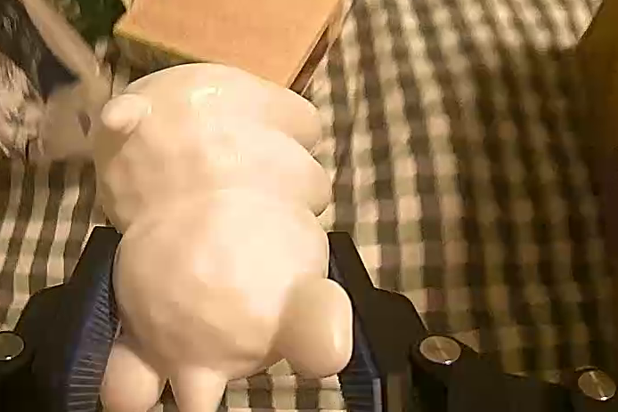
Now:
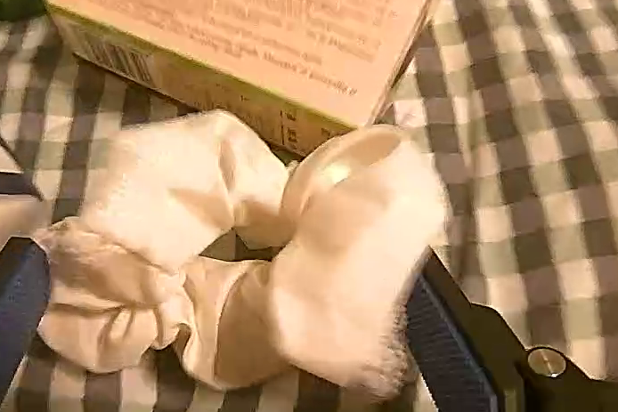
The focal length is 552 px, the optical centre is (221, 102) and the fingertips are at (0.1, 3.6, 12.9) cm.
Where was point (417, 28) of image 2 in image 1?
[318, 39]
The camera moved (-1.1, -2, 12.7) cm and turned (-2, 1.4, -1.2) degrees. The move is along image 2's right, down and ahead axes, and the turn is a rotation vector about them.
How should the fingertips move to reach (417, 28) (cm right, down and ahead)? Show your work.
Match in image 1: (318, 39)
Lens distortion: too large to triangulate
Estimated depth ≈ 14.1 cm
Right of the camera ≈ 5.3 cm
Down from the camera ≈ -2.0 cm
From the fingertips = (right, down, depth) − fingertips = (5.3, -2.0, 14.1) − (0.1, 3.6, 12.9) = (5.2, -5.6, 1.2) cm
Would the fingertips close on that exact spot? no
